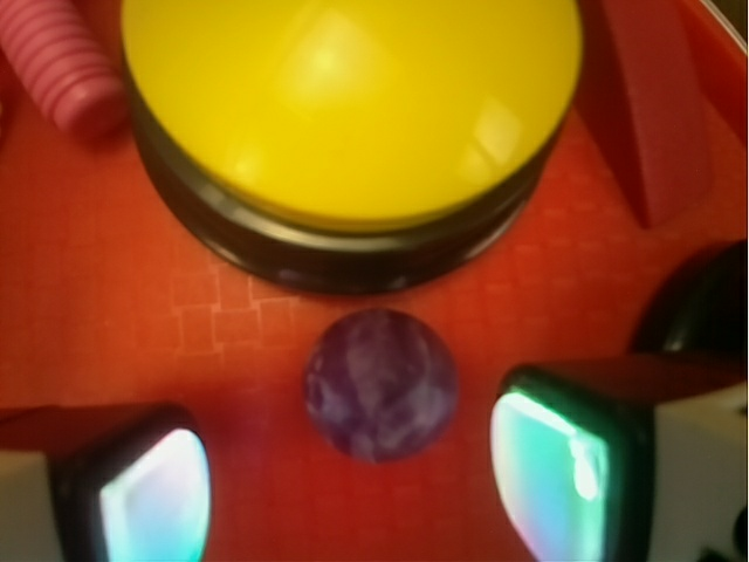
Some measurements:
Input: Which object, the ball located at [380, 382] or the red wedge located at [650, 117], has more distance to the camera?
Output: Probably the red wedge.
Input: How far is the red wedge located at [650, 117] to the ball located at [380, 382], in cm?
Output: Close to 8.6 cm.
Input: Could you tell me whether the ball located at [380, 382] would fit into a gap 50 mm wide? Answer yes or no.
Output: Yes
